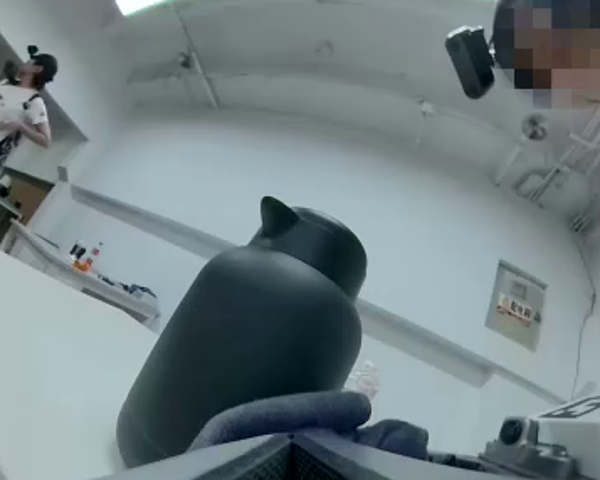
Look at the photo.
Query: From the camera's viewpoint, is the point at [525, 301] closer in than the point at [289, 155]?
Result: yes
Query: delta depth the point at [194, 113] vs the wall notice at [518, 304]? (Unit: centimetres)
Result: 157 centimeters
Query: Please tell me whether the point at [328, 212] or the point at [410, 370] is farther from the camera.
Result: the point at [328, 212]
